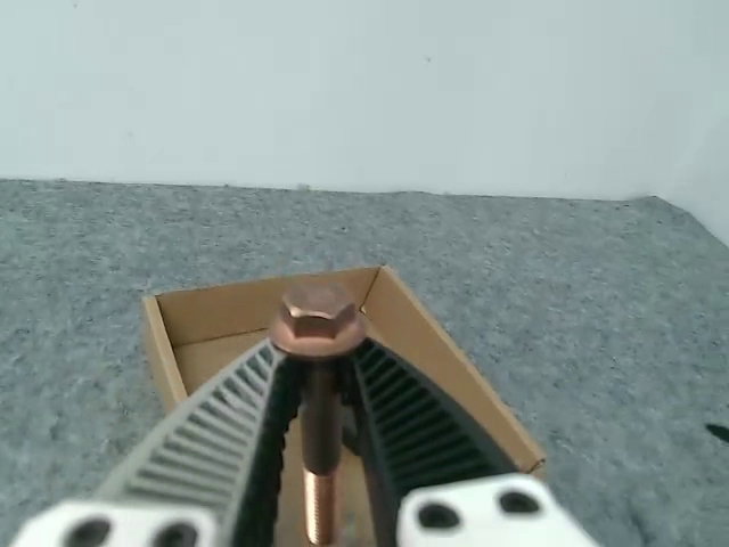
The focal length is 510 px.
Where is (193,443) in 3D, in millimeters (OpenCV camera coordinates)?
(-28, 27, 84)

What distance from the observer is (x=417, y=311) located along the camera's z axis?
30.3cm

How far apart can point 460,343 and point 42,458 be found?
0.772 ft

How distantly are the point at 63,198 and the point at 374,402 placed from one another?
1.124 feet

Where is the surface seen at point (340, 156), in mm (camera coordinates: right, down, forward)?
(-22, -103, 446)

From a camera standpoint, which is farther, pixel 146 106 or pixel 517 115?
pixel 517 115

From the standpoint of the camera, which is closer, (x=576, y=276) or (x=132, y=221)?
(x=132, y=221)

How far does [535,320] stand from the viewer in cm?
37.8

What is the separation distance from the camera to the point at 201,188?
407 millimetres

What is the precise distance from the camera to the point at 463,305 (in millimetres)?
372

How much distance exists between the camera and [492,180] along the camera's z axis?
0.53 meters

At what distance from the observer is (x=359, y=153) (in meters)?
0.45

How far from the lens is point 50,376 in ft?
0.81

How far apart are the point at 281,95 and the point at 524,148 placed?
25.3 cm

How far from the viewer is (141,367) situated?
26.3 centimetres

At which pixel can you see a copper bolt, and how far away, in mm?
(318, 388), 109 mm

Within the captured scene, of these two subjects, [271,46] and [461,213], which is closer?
[271,46]

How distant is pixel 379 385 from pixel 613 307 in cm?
37.9
